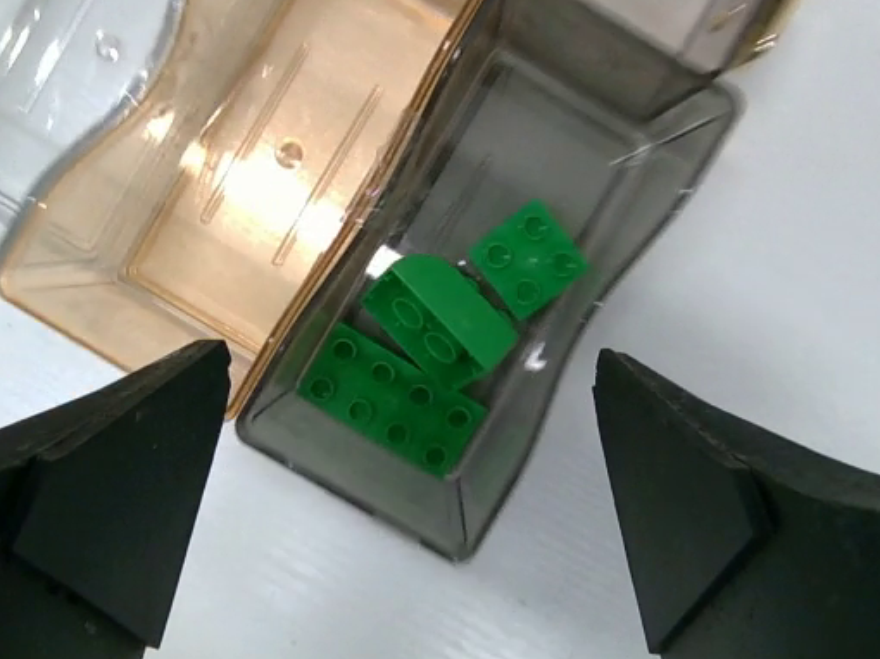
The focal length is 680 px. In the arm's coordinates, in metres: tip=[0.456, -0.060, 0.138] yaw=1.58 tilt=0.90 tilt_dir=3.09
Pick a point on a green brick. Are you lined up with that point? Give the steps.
Green brick: pixel (528, 256)
Where the gripper would land if it went straight down: (401, 337)
Error right in the image ~ 0.044 m
Error up in the image ~ 0.029 m
Image right, in the arm's axes = (cos(yaw), sin(yaw)) = (cos(1.58), sin(1.58)) = (-0.009, 1.000)
Image up, in the arm's axes = (-sin(yaw), cos(yaw)) = (-1.000, -0.009)
Move = error right * image right + error up * image up = 0.044 * (-0.009, 1.000) + 0.029 * (-1.000, -0.009) = (-0.029, 0.044) m
Goal = tip + move = (0.456, -0.060) + (-0.029, 0.044) = (0.427, -0.016) m
Length of the move = sqrt((-0.029)**2 + 0.044**2) = 0.053 m
Lined up (within 0.02 m)? 0.053 >= 0.02, so no
